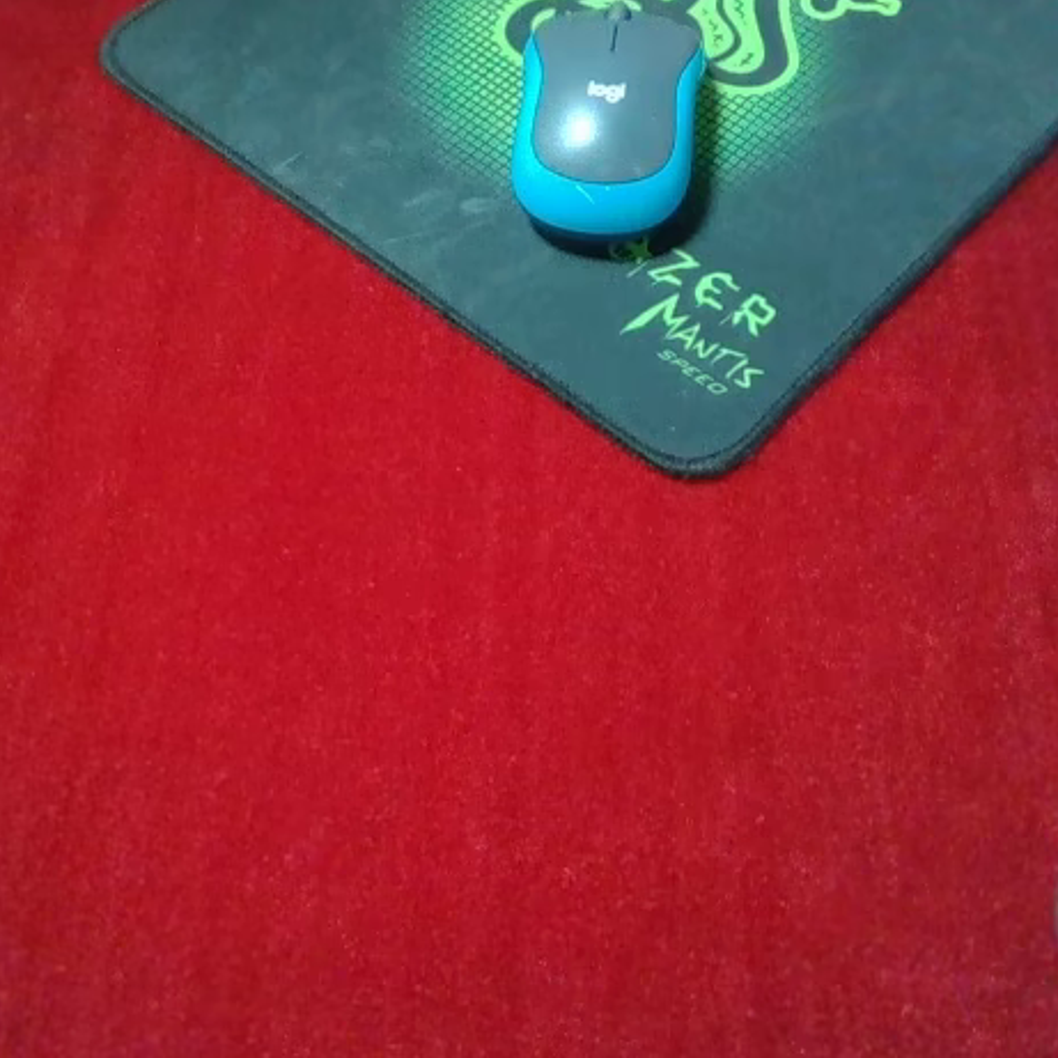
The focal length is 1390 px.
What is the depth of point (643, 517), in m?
0.392
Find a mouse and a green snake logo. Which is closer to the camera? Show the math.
Mouse: pixel (611, 76), depth ≈ 42.3 cm
Green snake logo: pixel (744, 14), depth ≈ 48.6 cm
Depths: 42.3 < 48.6
Closer to the camera: mouse
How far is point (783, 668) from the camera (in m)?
0.368
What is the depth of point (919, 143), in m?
0.454
